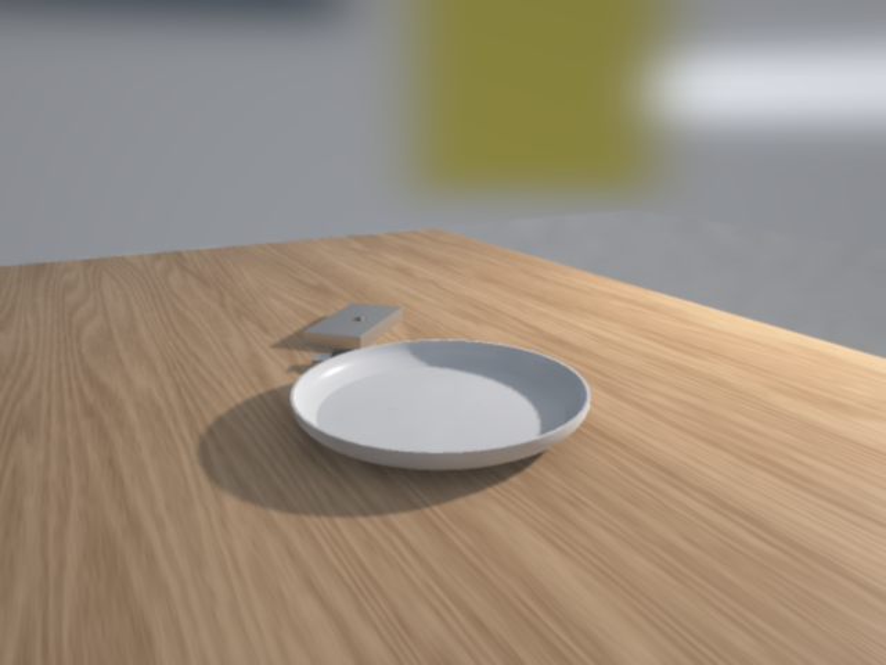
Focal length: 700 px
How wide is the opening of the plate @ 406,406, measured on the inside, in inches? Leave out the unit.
5.8
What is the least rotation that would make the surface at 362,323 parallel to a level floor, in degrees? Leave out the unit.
2
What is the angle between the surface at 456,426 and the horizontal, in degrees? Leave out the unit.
0
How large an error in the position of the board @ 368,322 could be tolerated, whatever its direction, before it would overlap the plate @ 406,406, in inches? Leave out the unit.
1.7
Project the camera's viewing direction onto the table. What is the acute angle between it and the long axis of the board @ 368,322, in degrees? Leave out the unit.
18
